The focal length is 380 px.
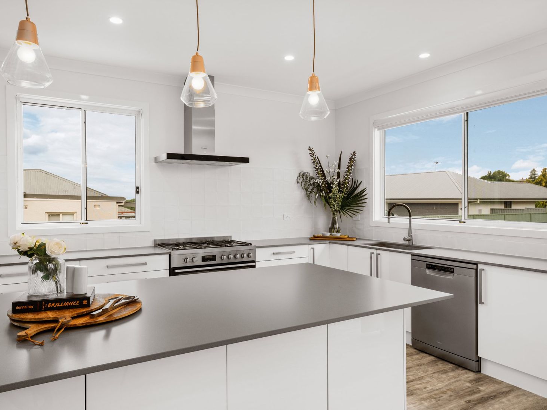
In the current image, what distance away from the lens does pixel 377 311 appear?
5.31ft

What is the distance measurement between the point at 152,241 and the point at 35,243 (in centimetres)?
246

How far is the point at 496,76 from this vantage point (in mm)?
3345

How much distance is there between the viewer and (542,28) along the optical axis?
117 inches

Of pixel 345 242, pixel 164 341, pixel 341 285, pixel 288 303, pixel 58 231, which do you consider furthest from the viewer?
pixel 345 242

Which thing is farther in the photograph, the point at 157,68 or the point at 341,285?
the point at 157,68

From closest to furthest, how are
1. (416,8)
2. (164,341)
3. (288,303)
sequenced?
1. (164,341)
2. (288,303)
3. (416,8)

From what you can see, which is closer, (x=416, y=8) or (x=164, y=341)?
(x=164, y=341)

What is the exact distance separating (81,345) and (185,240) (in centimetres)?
288

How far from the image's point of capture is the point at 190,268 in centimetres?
351

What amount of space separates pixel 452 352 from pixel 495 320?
0.48 metres

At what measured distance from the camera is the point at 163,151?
397 cm

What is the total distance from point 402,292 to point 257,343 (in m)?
0.84

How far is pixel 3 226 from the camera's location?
326cm

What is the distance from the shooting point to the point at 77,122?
3685 mm

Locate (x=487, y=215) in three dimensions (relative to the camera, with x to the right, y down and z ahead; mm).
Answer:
(1964, 98, 3569)

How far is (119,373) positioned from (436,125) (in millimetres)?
3841

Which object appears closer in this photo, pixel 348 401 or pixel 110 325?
pixel 110 325

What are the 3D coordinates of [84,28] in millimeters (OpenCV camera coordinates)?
(-1417, -1320, 2831)

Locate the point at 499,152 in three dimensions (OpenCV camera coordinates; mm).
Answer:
(2018, -469, 3489)

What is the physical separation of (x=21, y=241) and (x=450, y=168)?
12.3ft

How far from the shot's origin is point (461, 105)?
12.0 ft

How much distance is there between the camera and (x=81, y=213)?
3.72 m
